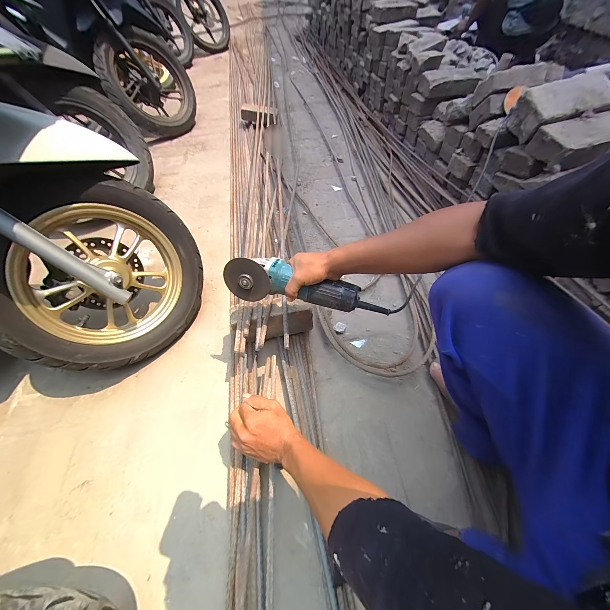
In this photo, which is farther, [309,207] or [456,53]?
[456,53]

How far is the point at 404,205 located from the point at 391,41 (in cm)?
88.8

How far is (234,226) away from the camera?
1034 millimetres

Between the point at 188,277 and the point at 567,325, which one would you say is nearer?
the point at 567,325

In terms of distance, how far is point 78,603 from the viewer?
1.000 feet

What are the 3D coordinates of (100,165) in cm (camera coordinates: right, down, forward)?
(-43.6, -29.8, 55.2)

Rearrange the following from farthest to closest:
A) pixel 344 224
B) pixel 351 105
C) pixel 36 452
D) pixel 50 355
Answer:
1. pixel 351 105
2. pixel 344 224
3. pixel 36 452
4. pixel 50 355

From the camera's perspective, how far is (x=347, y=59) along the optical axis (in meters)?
1.848

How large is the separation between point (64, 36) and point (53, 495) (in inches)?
67.37

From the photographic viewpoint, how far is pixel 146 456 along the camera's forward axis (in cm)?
60.2

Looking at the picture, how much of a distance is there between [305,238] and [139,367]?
2.222ft

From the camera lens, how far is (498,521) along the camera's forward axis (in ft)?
1.610

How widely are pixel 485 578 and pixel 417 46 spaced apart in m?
1.646

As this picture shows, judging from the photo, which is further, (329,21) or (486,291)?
(329,21)

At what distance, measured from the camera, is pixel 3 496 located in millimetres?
561

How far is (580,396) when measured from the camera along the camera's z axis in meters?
0.285

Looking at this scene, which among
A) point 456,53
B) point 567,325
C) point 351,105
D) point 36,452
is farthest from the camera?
point 456,53

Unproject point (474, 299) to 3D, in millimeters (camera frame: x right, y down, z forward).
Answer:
(205, -6, 313)

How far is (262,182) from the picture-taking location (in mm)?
1173

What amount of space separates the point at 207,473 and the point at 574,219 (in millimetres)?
730

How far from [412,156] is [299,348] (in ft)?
3.417

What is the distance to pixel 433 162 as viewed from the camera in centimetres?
105.4

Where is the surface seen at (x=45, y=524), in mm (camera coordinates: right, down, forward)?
(-537, 453, 533)
